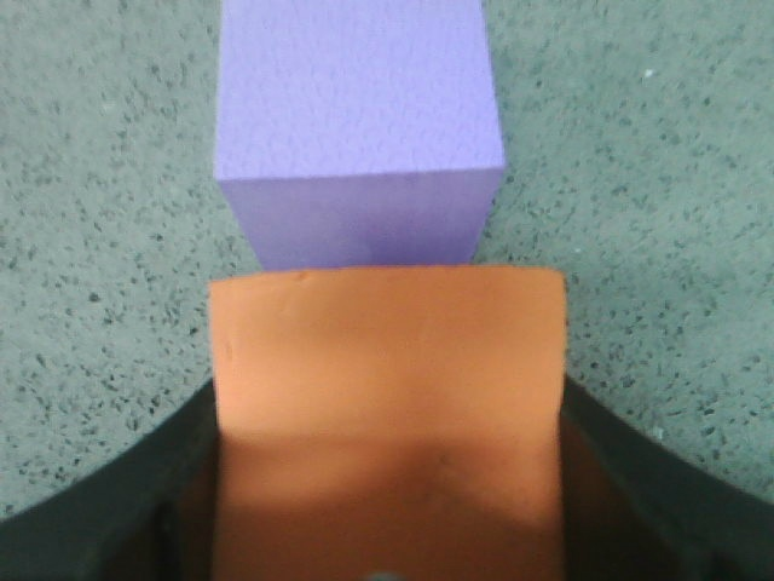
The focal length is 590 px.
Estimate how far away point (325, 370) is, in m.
0.089
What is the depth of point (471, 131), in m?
0.124
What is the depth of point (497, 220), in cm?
18.2
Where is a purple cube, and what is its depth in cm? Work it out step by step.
Location: (358, 142)
Opposite edges: (217, 134), (500, 134)
Span in pixels = 500 - 217 = 283 px
Actual span ≈ 5.9 cm
Distance = focal length · actual span / span in pixels = 590 · 5.9 / 283 = 12.3 cm
